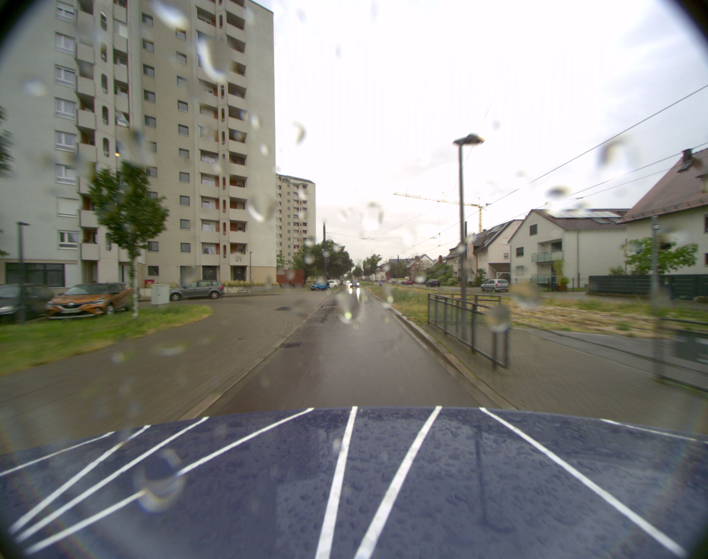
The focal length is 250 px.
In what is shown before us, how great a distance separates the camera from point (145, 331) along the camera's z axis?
24.3 feet

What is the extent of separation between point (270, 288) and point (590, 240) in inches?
1518

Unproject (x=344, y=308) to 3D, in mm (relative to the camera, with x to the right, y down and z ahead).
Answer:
(-601, 1492, 14292)

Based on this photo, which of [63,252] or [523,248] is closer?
[63,252]

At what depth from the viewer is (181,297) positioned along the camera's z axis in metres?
19.7

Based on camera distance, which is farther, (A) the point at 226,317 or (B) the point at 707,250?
(B) the point at 707,250

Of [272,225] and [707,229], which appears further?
[272,225]

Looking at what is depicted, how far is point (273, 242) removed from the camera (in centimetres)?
3298

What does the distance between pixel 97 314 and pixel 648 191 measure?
39834 millimetres

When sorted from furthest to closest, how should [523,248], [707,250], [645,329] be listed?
[523,248], [707,250], [645,329]

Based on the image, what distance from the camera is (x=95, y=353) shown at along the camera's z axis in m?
5.50

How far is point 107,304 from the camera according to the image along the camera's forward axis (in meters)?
10.9

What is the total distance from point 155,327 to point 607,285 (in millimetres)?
28776

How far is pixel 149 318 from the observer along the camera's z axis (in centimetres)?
1005

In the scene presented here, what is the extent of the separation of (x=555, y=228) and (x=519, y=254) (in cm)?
747

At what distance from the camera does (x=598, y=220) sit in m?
31.2

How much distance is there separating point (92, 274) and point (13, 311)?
598 inches

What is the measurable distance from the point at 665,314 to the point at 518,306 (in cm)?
529

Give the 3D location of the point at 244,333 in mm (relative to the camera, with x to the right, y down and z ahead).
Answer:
(-3427, 1580, 7689)

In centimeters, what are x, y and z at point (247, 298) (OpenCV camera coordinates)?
(-925, 139, 2126)

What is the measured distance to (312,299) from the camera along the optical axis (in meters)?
19.9

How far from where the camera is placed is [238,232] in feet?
95.0

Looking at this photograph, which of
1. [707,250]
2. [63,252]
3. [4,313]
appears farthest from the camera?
[63,252]
